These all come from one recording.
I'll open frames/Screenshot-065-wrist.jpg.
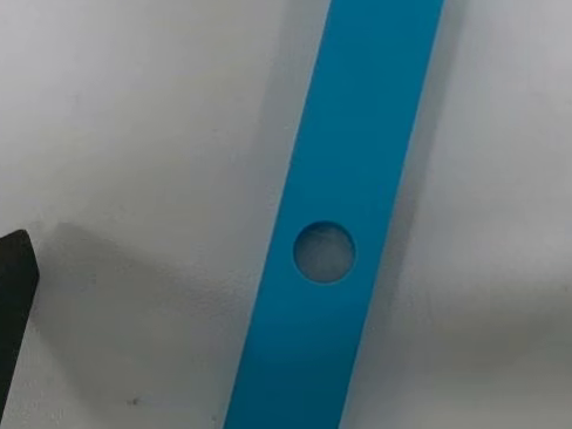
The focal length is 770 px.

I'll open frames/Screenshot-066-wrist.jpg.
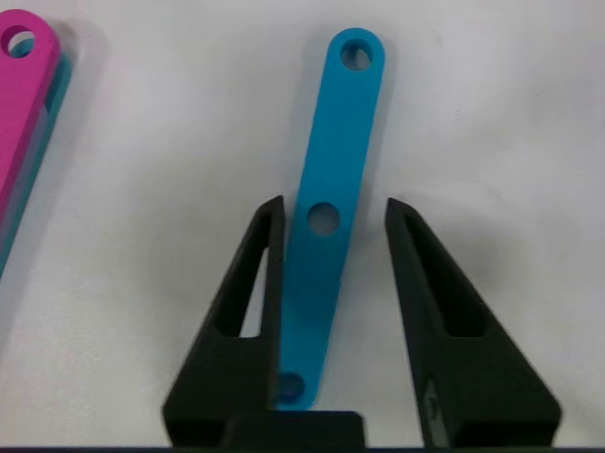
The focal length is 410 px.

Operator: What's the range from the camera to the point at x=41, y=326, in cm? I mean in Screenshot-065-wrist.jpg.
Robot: about 11.6 cm
